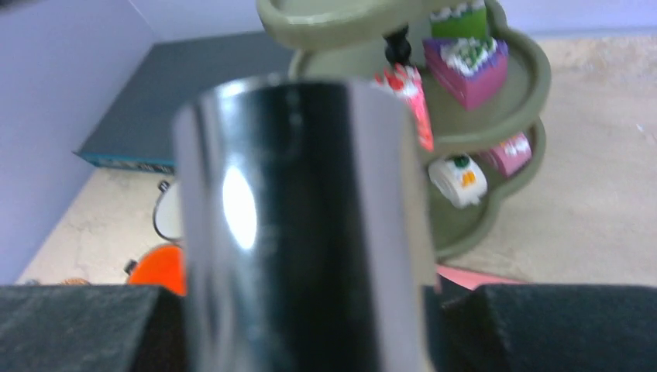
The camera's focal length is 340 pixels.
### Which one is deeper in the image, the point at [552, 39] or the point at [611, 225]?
The point at [552, 39]

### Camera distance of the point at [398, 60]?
0.291 meters

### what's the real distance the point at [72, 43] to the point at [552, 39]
0.799 meters

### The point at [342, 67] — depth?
0.354 meters

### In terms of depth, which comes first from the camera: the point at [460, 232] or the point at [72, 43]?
The point at [460, 232]

